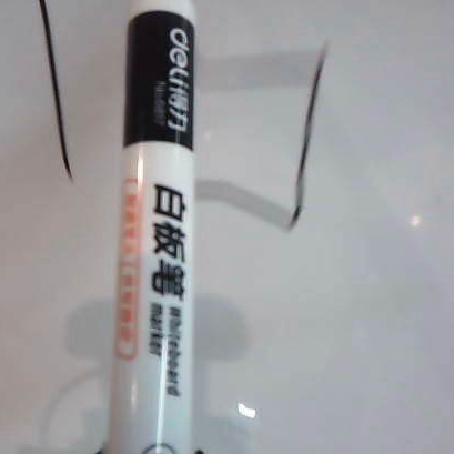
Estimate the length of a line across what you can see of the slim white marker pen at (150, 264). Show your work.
Physical span ≈ 1.3 cm
Opposite edges: (119, 263), (192, 267)
Apparent span = √((192 - 119)² + (267 - 263)²) = 73 px
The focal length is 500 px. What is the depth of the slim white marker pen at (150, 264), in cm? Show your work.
Depth = focal length · physical span / apparent span = 500 · 1.3 / 73 = 8.9 cm
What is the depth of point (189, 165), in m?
0.094
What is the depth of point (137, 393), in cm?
8.3
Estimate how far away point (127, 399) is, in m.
0.083
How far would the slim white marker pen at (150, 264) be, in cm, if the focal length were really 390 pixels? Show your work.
Depth = focal length · physical span / apparent span = 390 · 1.3 / 73 = 6.9 cm
